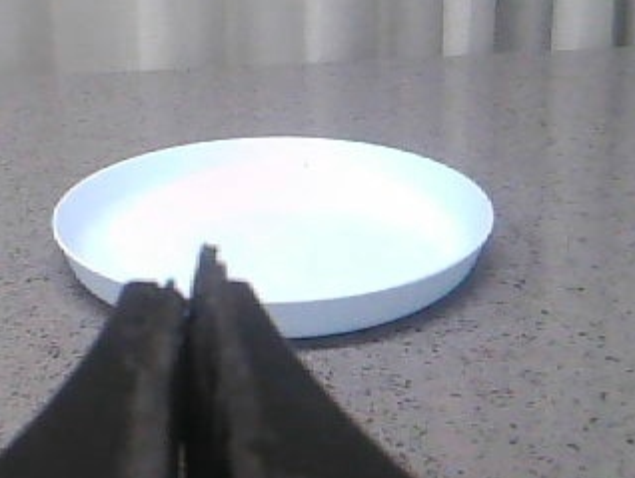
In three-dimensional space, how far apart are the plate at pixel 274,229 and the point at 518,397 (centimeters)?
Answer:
15.8 cm
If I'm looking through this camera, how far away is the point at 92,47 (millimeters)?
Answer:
740 mm
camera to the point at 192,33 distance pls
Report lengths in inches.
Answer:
29.3 in
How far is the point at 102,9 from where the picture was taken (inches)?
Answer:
28.7 in
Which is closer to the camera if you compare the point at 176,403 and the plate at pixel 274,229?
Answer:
the point at 176,403
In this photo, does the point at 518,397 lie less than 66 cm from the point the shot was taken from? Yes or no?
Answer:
yes
